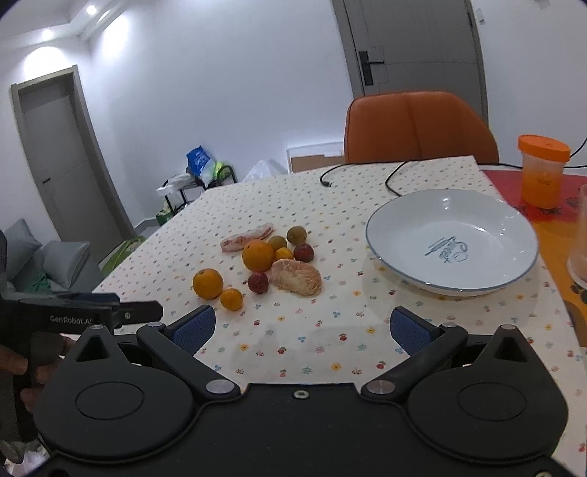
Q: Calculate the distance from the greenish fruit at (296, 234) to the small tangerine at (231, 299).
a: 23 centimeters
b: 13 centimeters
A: b
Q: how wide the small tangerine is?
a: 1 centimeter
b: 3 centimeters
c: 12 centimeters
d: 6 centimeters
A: b
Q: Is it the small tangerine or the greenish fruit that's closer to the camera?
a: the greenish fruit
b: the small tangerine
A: b
